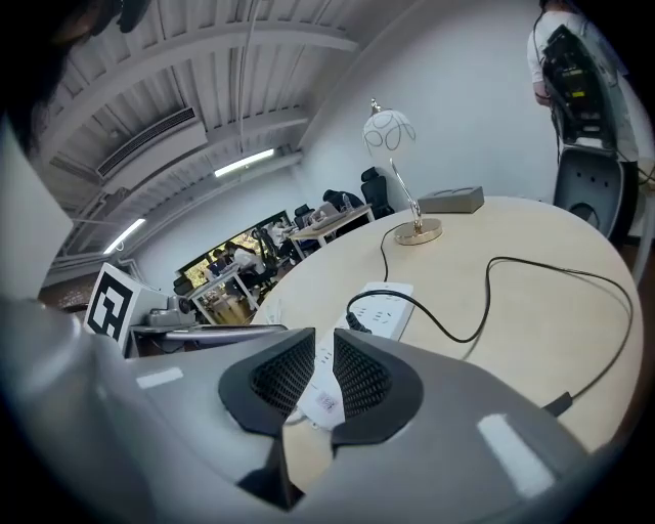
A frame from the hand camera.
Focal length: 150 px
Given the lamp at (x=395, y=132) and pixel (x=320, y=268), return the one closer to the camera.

It's the lamp at (x=395, y=132).

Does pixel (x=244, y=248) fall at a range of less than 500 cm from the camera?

yes

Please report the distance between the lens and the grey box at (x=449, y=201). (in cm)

Maybe 44 cm.

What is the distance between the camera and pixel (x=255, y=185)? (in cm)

About 325 cm.

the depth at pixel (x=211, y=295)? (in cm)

About 304 cm from the camera.

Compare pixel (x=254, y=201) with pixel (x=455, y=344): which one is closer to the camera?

It looks like pixel (x=455, y=344) is nearer.

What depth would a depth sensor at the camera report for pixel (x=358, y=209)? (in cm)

The depth is 158 cm.

